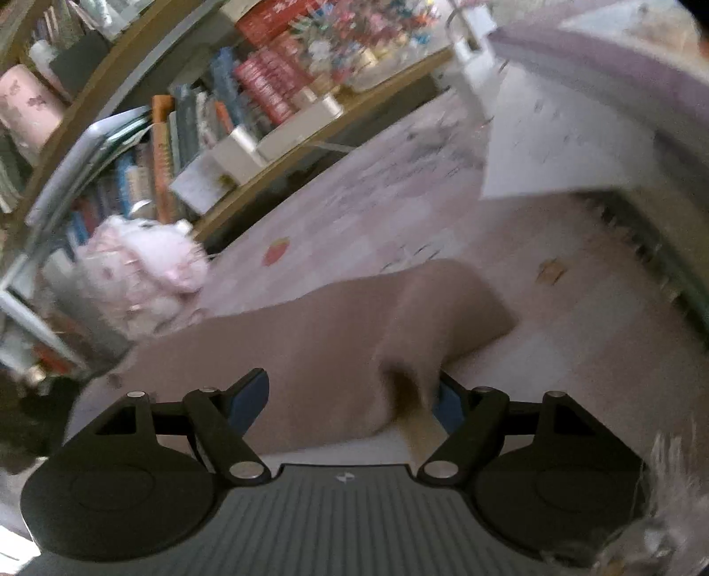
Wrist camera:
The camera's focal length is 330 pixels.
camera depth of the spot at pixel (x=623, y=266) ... 0.123 meters
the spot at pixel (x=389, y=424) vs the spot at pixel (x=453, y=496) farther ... the spot at pixel (x=389, y=424)
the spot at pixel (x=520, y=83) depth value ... 0.154 meters
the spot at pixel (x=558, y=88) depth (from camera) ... 0.091 meters
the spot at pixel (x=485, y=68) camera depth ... 0.177 meters
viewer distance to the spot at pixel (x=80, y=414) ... 0.531 meters
